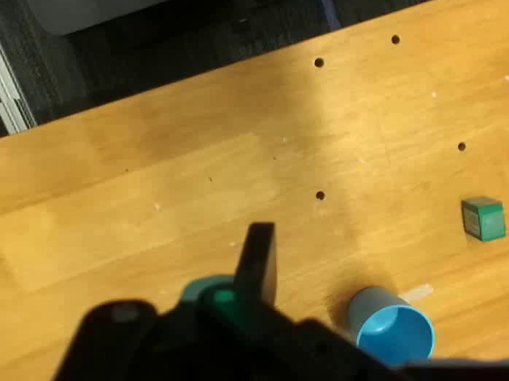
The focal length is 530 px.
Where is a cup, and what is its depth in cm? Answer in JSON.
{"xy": [396, 335], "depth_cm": 61.0}
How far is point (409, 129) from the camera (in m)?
0.582
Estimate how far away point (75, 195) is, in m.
0.534
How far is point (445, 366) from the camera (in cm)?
9.8
